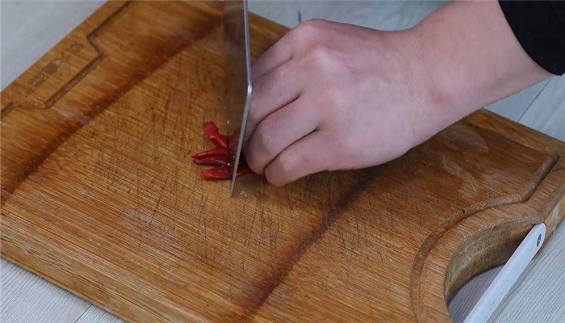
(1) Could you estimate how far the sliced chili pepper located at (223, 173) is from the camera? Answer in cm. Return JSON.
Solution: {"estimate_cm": 76.1}
